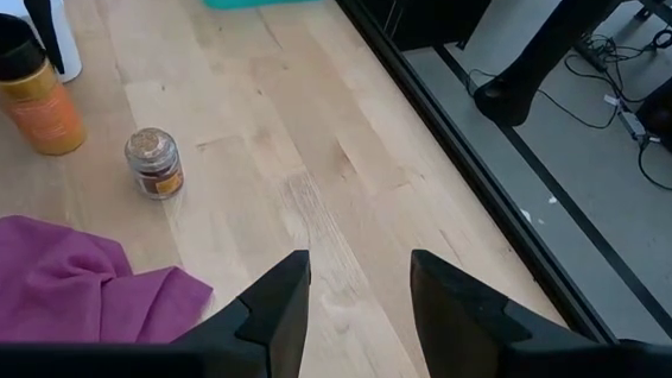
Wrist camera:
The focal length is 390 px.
Tell me the distance from the camera to the black lid at pixel <0, 48>. No need to be exact.
Answer:
about 0.26 m
Distance between pixel <80, 181> and the black lid at pixel <0, 48> please
No need to be exact.
Answer:
about 0.12 m
Give the 3D distance separating pixel <94, 327> and pixel <477, 303>. No need to be exact.
Answer:
about 0.27 m
